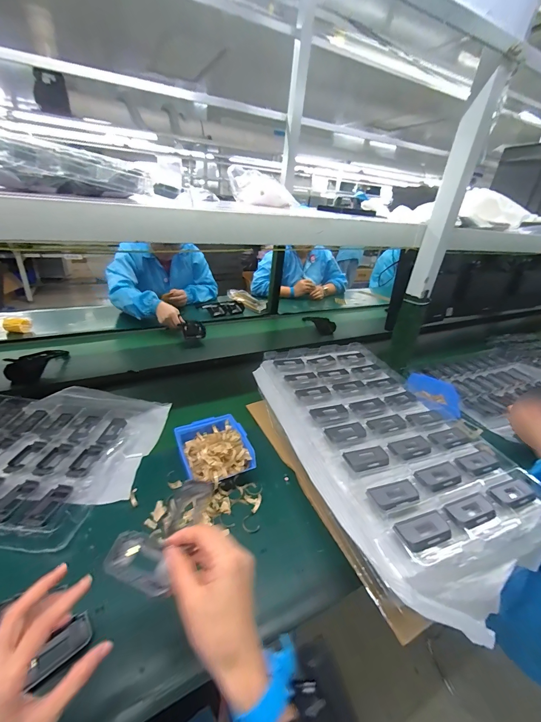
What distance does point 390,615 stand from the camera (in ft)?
1.38

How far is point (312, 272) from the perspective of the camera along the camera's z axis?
70.12 inches

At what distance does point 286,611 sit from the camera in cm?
41.2

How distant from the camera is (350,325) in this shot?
1343 mm

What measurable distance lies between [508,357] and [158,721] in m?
1.39

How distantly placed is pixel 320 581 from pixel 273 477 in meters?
0.19

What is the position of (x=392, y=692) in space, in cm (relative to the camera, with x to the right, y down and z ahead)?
(34.0, 91.9, 87.9)

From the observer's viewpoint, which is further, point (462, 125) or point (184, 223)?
point (462, 125)

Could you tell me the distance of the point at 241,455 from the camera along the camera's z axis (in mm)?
559

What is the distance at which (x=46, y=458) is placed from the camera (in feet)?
1.88

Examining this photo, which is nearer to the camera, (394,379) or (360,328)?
(394,379)

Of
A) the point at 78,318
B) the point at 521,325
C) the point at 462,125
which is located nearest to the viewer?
the point at 462,125

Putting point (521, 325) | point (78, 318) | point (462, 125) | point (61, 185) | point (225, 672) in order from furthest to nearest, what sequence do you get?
point (521, 325) → point (78, 318) → point (462, 125) → point (61, 185) → point (225, 672)

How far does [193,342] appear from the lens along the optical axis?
1.07m

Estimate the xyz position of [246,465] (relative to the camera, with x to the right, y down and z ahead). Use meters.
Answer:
(-0.046, 0.190, 0.559)

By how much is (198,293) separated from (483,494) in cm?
130.2

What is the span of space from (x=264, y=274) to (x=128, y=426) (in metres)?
1.16

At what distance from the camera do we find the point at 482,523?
1.388 ft

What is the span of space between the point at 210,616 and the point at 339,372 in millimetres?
530

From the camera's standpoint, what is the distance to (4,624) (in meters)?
0.27

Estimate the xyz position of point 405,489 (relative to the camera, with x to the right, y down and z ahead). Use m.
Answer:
(0.198, 0.186, 0.450)

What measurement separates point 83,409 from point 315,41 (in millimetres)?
1289
